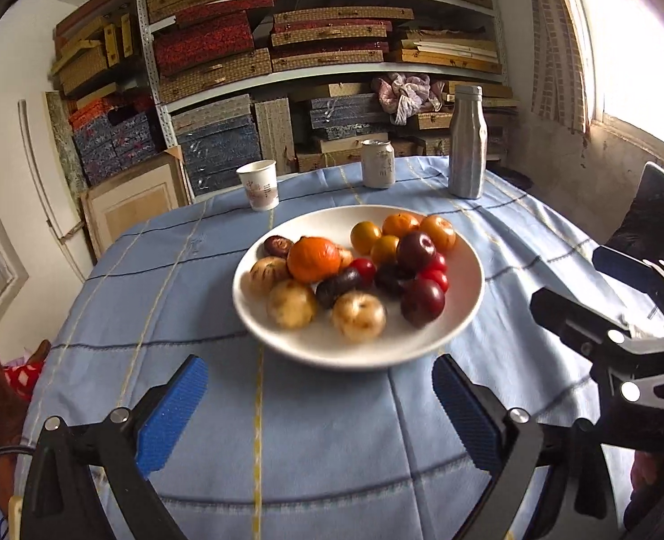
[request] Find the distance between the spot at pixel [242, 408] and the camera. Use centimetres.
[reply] Around 19.5 centimetres.
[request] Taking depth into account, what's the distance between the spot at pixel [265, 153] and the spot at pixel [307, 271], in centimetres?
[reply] Around 121.9 centimetres.
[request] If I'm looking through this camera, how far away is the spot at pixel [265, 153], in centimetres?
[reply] Around 125.9 centimetres.
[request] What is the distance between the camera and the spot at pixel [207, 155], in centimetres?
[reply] Around 117.5 centimetres.
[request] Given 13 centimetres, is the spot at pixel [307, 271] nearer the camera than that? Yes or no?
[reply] No.
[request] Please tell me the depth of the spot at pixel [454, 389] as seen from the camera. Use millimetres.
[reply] Around 89 millimetres.
